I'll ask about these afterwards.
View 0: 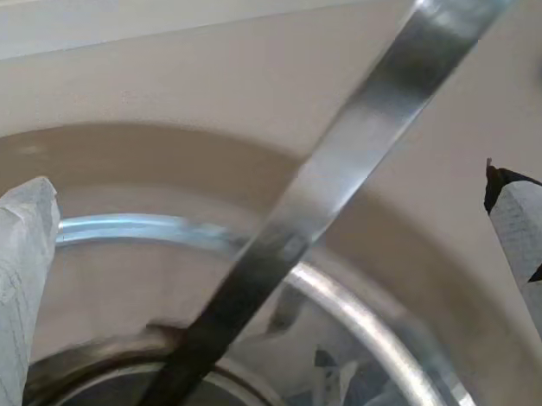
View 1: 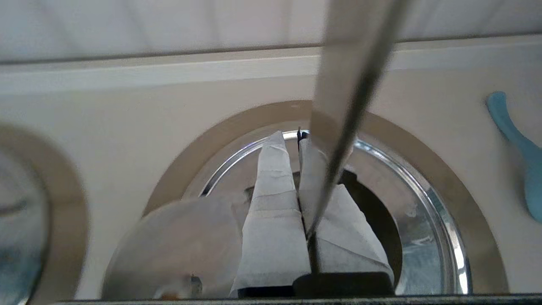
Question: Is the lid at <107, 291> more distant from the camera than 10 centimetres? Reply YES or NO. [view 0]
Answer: YES.

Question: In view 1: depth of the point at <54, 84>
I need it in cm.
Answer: 30.9 centimetres.

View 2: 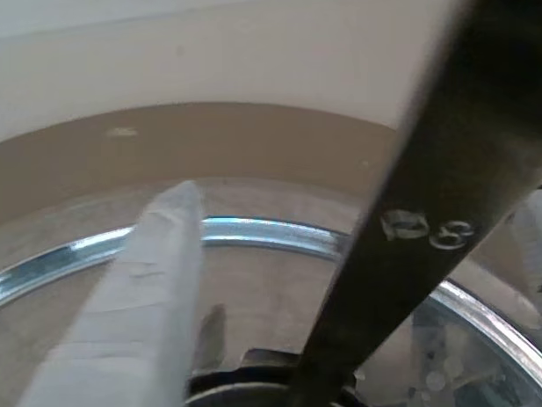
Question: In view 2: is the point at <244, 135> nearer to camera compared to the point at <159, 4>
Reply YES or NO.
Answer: YES.

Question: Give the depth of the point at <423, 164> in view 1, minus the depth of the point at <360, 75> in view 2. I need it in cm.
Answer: 8.6 centimetres.

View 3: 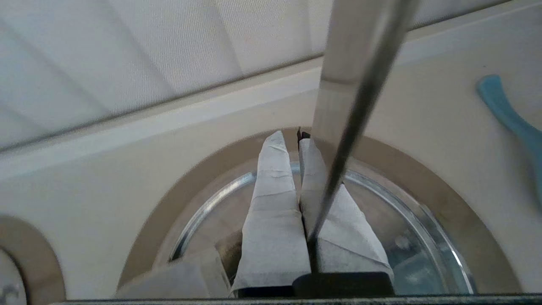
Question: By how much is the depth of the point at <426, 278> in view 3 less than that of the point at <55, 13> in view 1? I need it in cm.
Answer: 5.7 centimetres.

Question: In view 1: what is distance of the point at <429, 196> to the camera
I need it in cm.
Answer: 25.8 centimetres.

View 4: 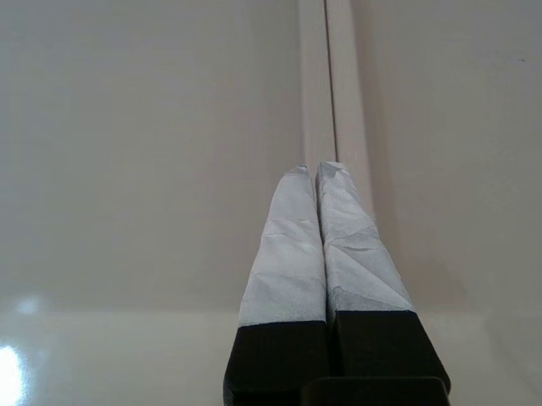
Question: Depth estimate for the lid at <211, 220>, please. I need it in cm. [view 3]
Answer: 25.4 centimetres.

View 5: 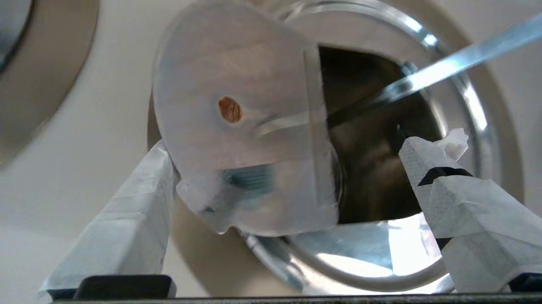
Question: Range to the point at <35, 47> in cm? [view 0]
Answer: 22.5 centimetres.

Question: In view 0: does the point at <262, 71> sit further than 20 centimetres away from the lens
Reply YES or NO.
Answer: YES.

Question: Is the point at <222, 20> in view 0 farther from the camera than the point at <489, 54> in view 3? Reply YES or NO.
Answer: NO.

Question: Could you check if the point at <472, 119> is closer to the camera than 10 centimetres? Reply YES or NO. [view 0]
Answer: NO.

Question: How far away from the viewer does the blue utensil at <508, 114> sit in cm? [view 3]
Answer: 24.8 centimetres.

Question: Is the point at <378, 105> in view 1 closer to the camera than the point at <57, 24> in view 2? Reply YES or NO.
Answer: NO.

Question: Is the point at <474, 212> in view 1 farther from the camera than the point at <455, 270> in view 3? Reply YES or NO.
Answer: YES.

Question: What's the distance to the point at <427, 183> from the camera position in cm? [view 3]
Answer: 23.3 centimetres.

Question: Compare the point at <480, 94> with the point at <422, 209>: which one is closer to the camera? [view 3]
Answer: The point at <422, 209>.

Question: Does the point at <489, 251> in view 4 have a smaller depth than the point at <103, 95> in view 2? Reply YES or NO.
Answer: YES.

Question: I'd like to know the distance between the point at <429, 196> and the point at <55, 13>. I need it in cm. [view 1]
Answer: 40.1 centimetres.

